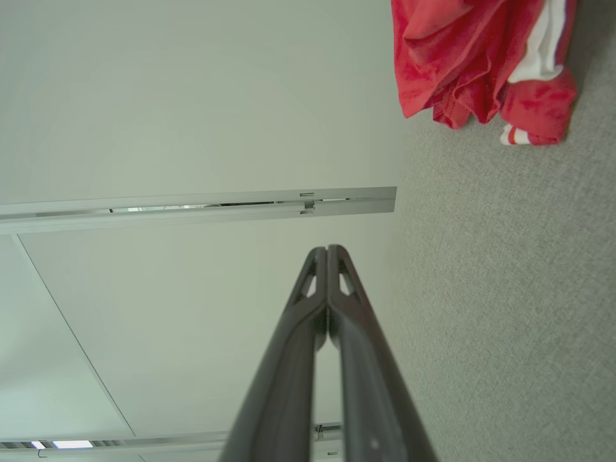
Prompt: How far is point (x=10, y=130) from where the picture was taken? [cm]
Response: It's roughly 70.9 centimeters from the lens.

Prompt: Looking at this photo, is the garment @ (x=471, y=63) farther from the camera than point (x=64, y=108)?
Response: no

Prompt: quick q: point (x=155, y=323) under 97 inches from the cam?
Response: yes

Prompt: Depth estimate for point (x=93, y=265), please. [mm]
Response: 871 millimeters, roughly.

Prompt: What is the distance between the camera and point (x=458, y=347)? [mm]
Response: Maybe 258 millimeters.

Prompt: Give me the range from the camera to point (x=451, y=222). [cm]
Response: Point (x=451, y=222) sits about 26.0 centimeters away.

